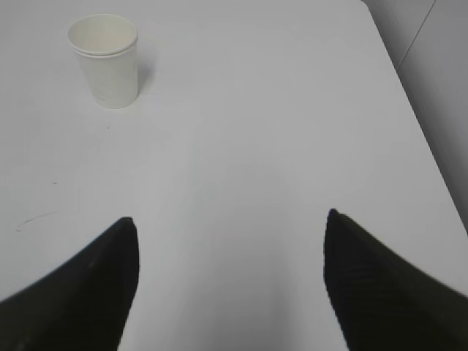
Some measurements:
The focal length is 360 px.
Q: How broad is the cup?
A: 59 mm
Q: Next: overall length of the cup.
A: 104 mm
